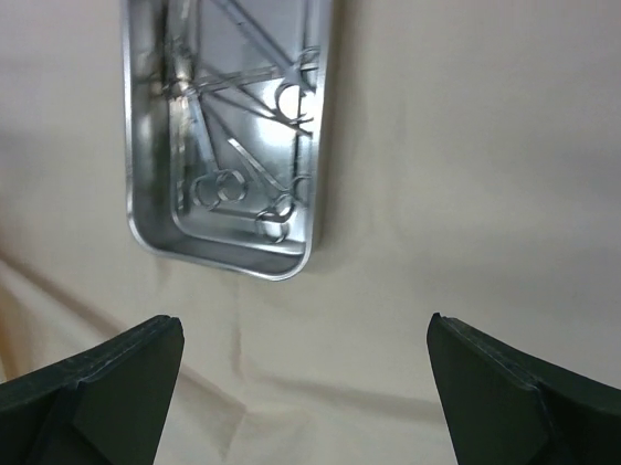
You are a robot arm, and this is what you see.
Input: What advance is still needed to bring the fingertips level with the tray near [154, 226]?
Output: The tray near [154, 226]: 176 millimeters.
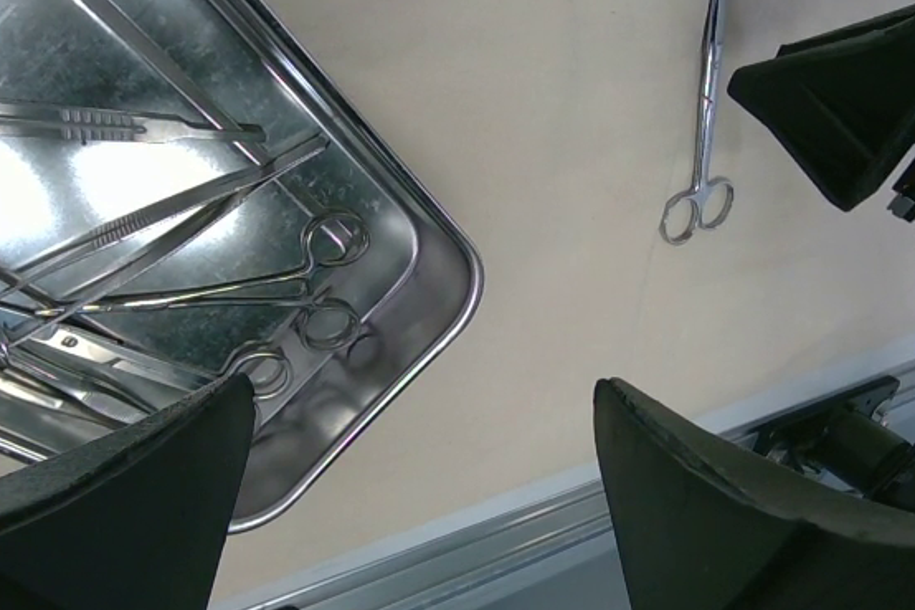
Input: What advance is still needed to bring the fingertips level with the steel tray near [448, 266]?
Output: The steel tray near [448, 266]: 112 millimeters.
